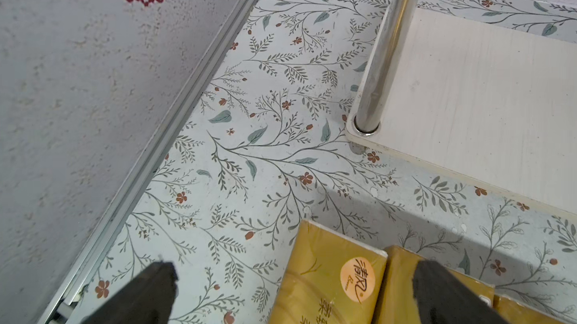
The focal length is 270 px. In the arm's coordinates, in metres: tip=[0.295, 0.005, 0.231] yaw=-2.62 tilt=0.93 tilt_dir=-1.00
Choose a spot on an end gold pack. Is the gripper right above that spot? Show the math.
End gold pack: pixel (321, 300)
Where the gripper would land: (313, 270)
Gap right in the image ≈ 0.007 m
Gap up in the image ≈ -0.020 m
Image right, in the arm's axes = (cos(yaw), sin(yaw)) = (cos(-2.62), sin(-2.62)) = (-0.867, -0.498)
Image up, in the arm's axes = (-sin(yaw), cos(yaw)) = (0.498, -0.867)
Move = gap right × image right + gap up × image up = 0.007 × (-0.867, -0.498) + (-0.020) × (0.498, -0.867) = (-0.016, 0.014) m
Target = tip + move = (0.295, 0.005) + (-0.016, 0.014) = (0.279, 0.019) m
Distance to move = √((-0.016)² + 0.014²) = 0.021 m
Lined up (within 0.02 m)? 0.021 ≥ 0.02, so no
